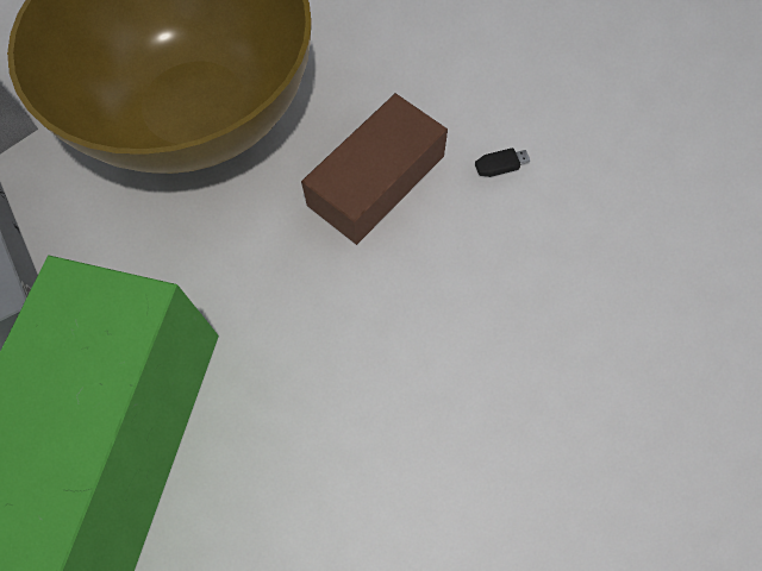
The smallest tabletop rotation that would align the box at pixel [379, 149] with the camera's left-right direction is 49°.
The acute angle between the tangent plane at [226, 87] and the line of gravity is 90°.
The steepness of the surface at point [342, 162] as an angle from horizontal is 0°.
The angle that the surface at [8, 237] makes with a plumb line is 0°.
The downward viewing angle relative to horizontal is 67°.
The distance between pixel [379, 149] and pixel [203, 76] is 0.132 m.
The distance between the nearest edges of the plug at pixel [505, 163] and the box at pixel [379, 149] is 0.018 m.
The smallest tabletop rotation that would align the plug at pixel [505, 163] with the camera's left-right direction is 16°.
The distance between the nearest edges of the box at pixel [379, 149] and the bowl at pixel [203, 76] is 0.031 m.
